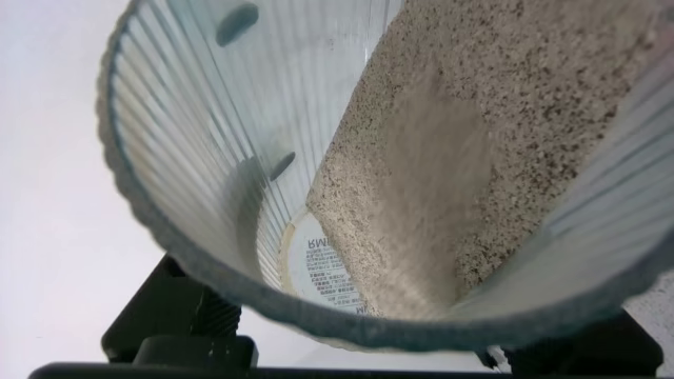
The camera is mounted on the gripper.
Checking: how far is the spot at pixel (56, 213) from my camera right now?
29.8 cm.
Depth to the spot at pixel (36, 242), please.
29.9 cm.
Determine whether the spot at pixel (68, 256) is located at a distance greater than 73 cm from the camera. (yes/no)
No.
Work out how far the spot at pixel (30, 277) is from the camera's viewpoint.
30.0 cm.
